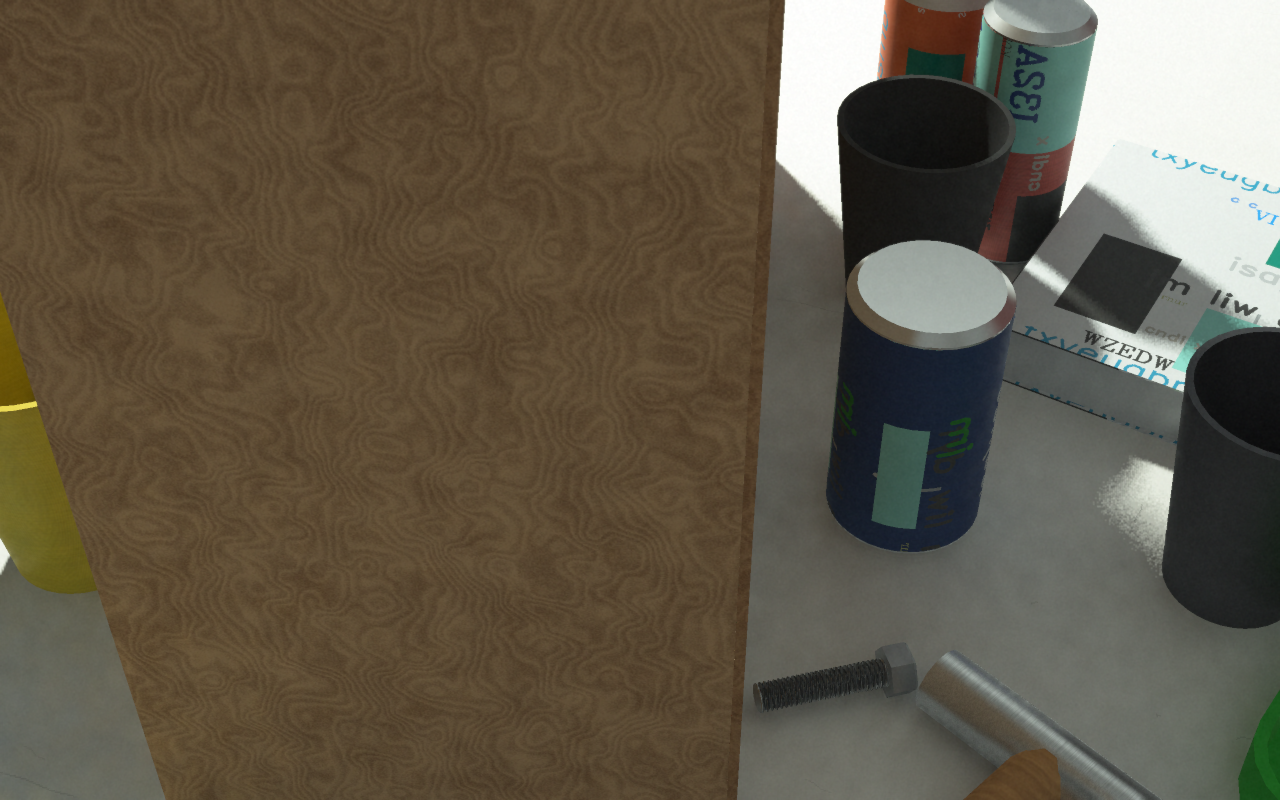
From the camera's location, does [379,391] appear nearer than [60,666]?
Yes

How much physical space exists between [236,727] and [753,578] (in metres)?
0.236

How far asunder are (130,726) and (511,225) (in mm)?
337

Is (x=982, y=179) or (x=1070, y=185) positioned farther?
(x=1070, y=185)

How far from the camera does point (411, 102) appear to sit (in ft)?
1.309

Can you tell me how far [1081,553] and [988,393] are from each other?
3.94 inches

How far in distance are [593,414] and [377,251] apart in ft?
0.244

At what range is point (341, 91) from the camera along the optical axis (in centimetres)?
39.9

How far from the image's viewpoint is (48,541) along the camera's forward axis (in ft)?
2.244

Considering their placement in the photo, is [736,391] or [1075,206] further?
[1075,206]

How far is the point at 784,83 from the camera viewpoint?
1.002 m

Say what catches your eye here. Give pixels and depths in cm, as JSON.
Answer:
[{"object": "book", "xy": [1143, 285], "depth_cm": 81.1}]

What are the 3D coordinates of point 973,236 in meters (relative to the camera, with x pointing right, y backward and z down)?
(0.156, -0.798, -0.076)

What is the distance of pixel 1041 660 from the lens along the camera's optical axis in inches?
26.93

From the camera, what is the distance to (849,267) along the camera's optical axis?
83.0cm

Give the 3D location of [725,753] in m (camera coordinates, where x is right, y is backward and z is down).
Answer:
(0.028, -0.558, 0.115)

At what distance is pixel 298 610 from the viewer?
0.527 metres

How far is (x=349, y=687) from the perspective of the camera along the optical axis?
551 millimetres
